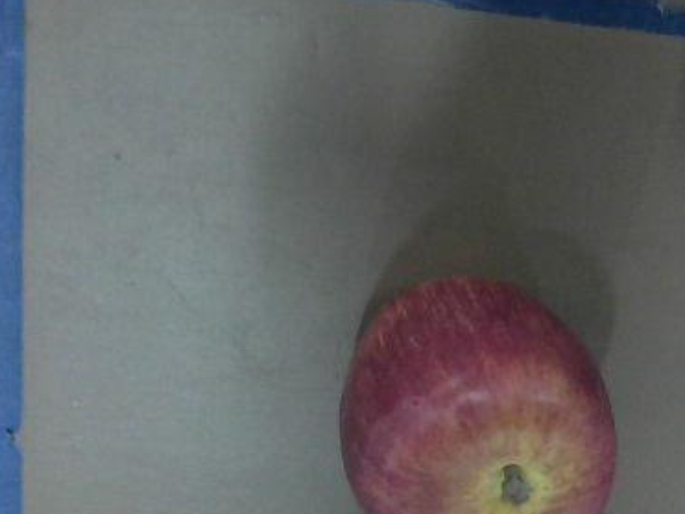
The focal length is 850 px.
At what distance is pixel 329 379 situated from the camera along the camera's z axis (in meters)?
0.269

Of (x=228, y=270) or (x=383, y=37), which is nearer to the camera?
(x=383, y=37)

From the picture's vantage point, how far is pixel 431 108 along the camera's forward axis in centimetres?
23.4

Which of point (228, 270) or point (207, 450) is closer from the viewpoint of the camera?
point (228, 270)

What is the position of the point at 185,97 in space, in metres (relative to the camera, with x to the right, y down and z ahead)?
(-0.043, -0.043, 0.232)

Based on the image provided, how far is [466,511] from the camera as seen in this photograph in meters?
0.216

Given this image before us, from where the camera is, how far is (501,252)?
25.2cm

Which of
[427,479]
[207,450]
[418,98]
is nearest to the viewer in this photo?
[427,479]

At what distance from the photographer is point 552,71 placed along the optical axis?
0.756 ft

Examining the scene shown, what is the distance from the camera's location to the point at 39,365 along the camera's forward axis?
0.868 ft

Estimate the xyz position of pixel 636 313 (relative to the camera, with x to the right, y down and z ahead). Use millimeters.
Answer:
(90, 17, 261)

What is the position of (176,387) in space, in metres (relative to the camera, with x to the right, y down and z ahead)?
(-0.051, 0.040, 0.268)

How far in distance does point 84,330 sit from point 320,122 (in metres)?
0.096

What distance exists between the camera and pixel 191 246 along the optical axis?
0.250 m

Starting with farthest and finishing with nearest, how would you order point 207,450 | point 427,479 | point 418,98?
point 207,450, point 418,98, point 427,479

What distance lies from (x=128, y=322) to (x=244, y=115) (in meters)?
0.074

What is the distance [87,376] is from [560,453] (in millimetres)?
143

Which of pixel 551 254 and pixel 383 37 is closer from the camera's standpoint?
pixel 383 37

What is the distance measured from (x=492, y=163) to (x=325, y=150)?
47mm

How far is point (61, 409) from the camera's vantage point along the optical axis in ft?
0.888

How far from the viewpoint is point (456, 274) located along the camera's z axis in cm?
25.5

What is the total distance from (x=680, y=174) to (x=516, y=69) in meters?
0.059
